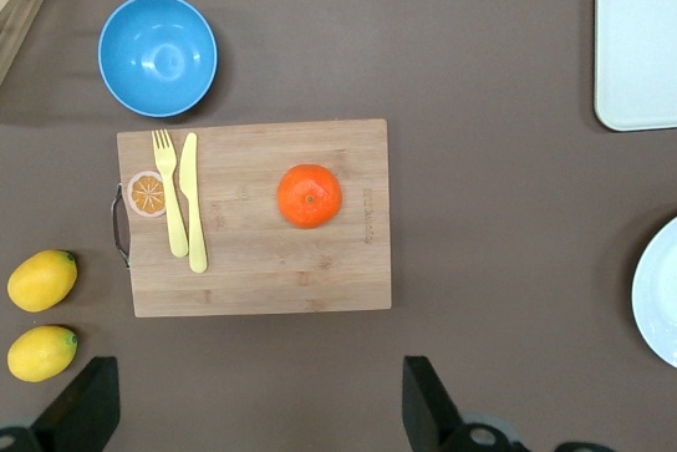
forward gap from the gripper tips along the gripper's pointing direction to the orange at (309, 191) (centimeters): 37
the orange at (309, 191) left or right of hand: right
